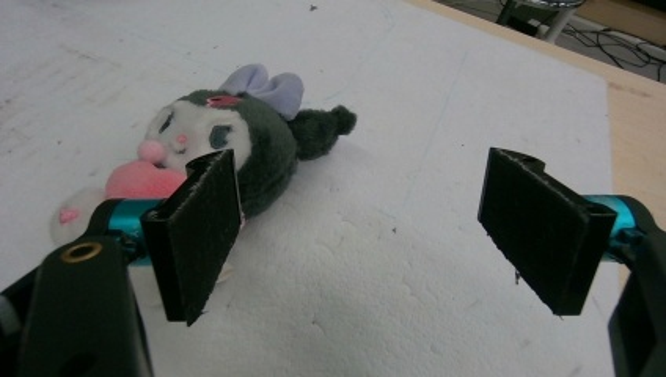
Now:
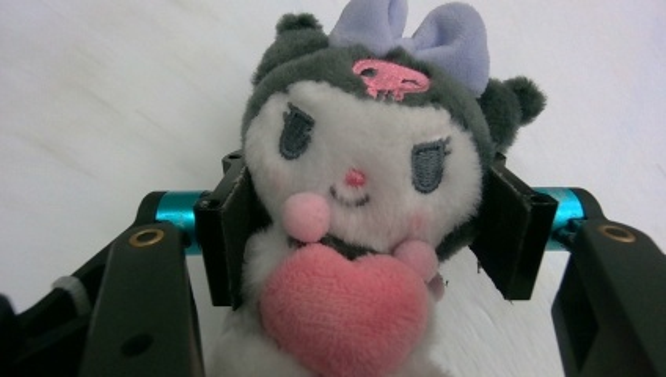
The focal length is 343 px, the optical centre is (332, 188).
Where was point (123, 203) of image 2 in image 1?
[32, 204]
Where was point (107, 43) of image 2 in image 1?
[21, 91]
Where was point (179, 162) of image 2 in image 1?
[83, 171]
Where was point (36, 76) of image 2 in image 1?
out of view
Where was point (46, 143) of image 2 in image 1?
out of view
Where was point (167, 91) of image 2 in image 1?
[74, 122]
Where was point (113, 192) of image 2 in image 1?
[24, 197]
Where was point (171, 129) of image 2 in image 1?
[77, 149]
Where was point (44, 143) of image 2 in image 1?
out of view
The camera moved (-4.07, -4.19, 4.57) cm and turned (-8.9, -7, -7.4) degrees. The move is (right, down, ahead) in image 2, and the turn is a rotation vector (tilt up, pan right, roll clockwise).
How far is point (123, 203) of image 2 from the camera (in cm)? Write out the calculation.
In image 1: (32, 204)
Lens distortion: small
Corrected for the turn = (32, 204) rotated by (8.9, 7, 7.4) degrees = (100, 118)
Shift in y = 118 - 203 = -85 px
Pixels from centre = 118 - 188 = -70 px
Depth = (focal length × move down - pixels from centre × move ahead) / shift = (343 × (-4.19) - (-70) × 4.57) / (-85) = (-1437.17 - (-319.9)) / (-85) = -1117.27 / (-85) = 13.1 cm
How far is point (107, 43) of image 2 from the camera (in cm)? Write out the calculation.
In image 1: (21, 91)
Lens distortion: small
Corrected for the turn = (21, 91) rotated by (8.9, 7, 7.4) degrees = (91, 7)
Shift in y = 7 - 43 = -36 px
Pixels from centre = 7 - 188 = -181 px
Depth = (focal length × move down - pixels from centre × move ahead) / shift = (343 × (-4.19) - (-181) × 4.57) / (-36) = (-1437.17 - (-827.17)) / (-36) = -610 / (-36) = 16.9 cm
